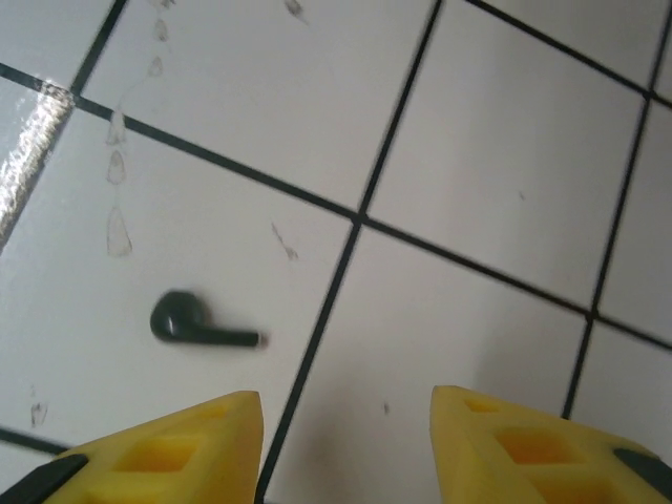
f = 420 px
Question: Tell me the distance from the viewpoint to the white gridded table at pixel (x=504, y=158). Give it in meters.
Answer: About 0.159 m.

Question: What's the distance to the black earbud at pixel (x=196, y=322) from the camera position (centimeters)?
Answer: About 12.5 cm.

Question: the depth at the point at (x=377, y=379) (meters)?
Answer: About 0.142 m.

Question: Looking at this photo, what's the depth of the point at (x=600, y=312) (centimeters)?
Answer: About 16.2 cm.

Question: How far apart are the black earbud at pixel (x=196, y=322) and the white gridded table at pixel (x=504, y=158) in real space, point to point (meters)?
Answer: About 0.126 m.

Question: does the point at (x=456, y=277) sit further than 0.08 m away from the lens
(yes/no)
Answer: Yes.

